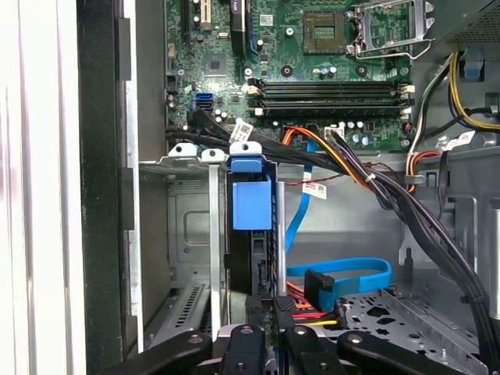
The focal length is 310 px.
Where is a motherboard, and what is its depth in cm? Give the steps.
Location: (268, 64)
Edge pixels: (166, 75), (409, 75)
Apparent size = 409 − 166 = 243 px
True size ≈ 24.3 cm
Distance from the camera = focal length × true size ÷ apparent size = 310 × 24.3 ÷ 243 = 31.0 cm
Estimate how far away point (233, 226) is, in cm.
17.1
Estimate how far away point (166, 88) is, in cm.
29.9
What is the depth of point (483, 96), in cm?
32.1
